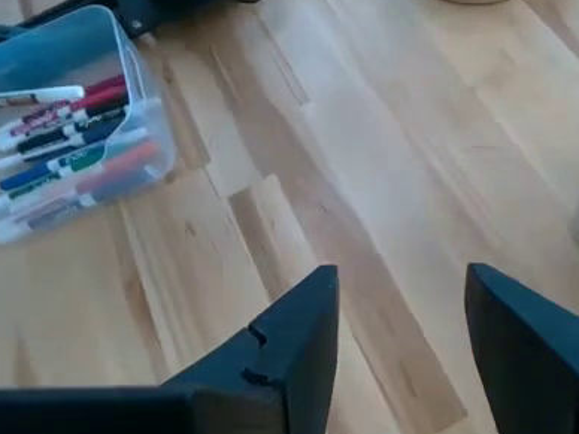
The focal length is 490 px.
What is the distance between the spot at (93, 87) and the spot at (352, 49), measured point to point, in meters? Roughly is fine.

Best guess: 0.25 meters.

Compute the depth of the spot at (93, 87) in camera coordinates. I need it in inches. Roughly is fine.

Roughly 19 inches.

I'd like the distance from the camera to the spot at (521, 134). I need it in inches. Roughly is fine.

14 inches or so.

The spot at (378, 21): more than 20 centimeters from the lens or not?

yes

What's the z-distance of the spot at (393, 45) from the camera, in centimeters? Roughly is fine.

I'd say 42 centimeters.

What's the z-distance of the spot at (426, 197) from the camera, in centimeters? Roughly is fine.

That's 36 centimeters.

